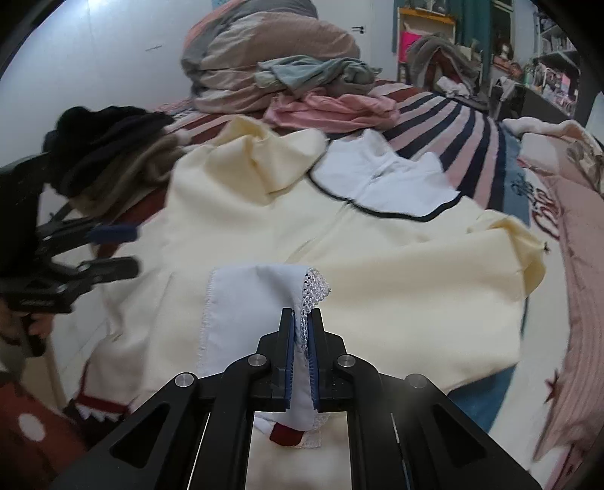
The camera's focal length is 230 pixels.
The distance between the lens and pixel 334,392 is 65 mm.
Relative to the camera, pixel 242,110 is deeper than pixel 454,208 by 262 mm.
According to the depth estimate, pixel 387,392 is 63 mm from the camera.
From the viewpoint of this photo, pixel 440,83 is 1117 mm away.
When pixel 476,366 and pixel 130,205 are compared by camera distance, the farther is pixel 130,205.
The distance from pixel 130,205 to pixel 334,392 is 407 mm.
